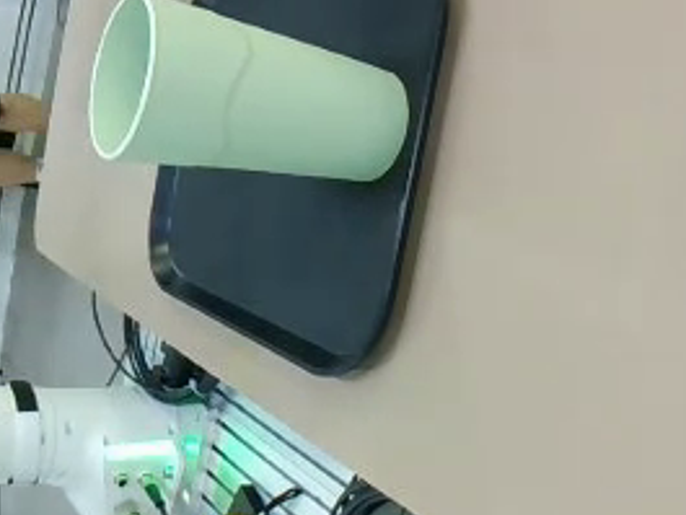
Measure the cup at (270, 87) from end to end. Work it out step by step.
Real size ≈ 17.0 cm
Edge pixels: (94, 72), (403, 99)
Size in the image = √((403 - 94)² + (99 - 72)²) = 310 px
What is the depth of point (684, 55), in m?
0.350
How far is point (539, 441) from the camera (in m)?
0.416
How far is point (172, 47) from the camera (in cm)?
42.2
